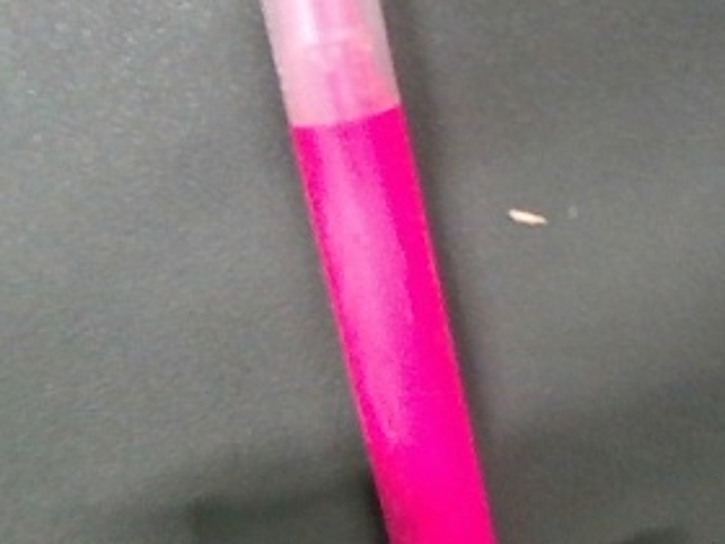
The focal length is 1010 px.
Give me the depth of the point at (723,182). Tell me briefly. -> Approximately 145 mm.
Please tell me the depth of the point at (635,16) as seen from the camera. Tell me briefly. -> It's about 140 mm away.
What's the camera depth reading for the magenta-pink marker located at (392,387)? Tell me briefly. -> The camera is 147 mm from the magenta-pink marker located at (392,387).
